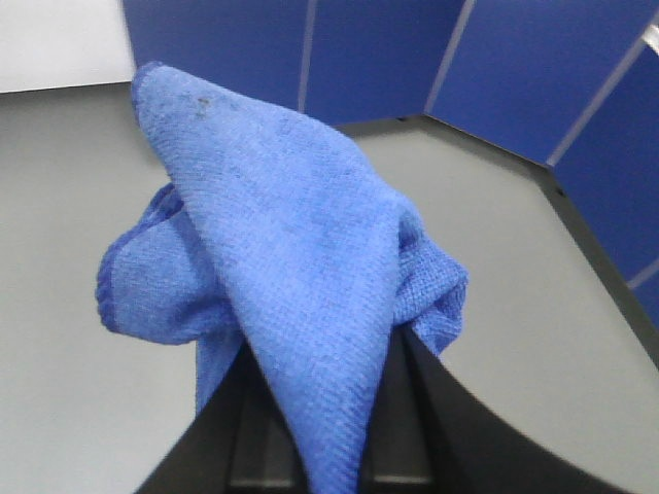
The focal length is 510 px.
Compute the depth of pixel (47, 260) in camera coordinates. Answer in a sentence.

Pixel (47, 260) sits about 4.0 feet away.

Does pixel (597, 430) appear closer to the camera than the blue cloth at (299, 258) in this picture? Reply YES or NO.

NO

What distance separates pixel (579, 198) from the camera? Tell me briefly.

Roughly 4.7 feet.

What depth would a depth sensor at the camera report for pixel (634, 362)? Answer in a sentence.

Its depth is about 4.2 feet.

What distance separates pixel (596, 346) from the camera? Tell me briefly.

4.2 feet.

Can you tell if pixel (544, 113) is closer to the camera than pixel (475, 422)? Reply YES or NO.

NO

